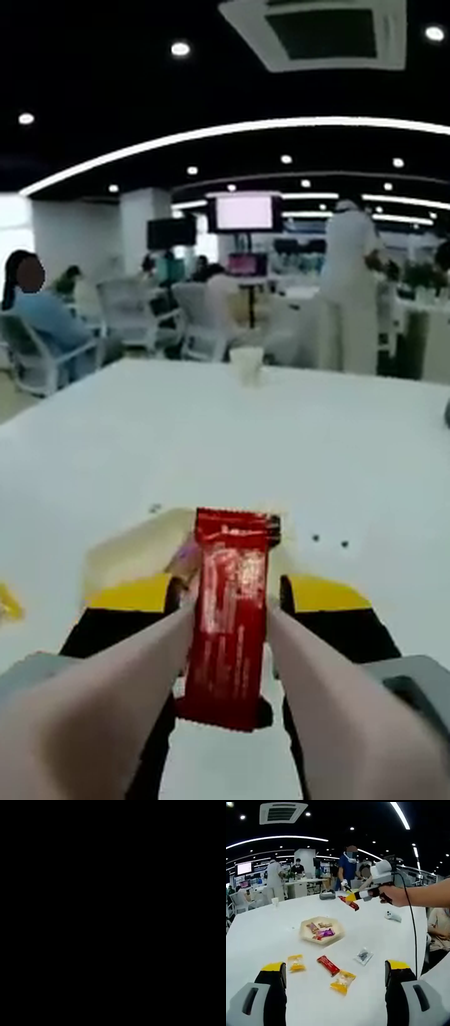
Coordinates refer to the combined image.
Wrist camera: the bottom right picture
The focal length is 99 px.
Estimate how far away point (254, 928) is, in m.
0.462
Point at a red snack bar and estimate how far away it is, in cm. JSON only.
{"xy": [328, 965], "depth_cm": 28.6}
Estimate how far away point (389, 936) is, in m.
0.439
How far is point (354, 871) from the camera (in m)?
1.583
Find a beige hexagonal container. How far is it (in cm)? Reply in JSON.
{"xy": [303, 936], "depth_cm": 41.4}
